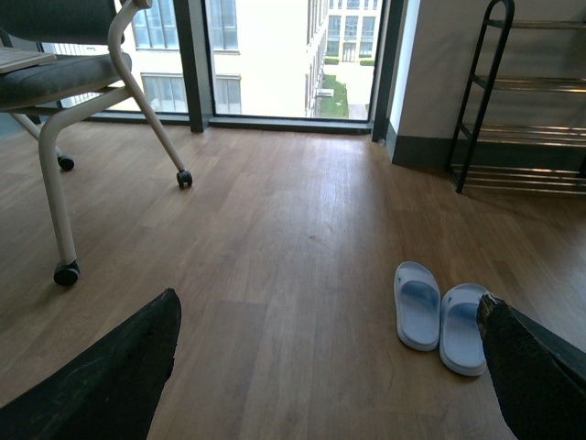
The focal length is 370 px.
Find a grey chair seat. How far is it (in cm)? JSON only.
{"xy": [70, 75], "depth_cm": 76.4}
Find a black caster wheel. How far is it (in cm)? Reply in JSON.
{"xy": [66, 275], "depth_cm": 78.7}
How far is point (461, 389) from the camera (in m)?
0.620
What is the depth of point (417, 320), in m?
0.695
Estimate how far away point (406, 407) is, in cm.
59.5
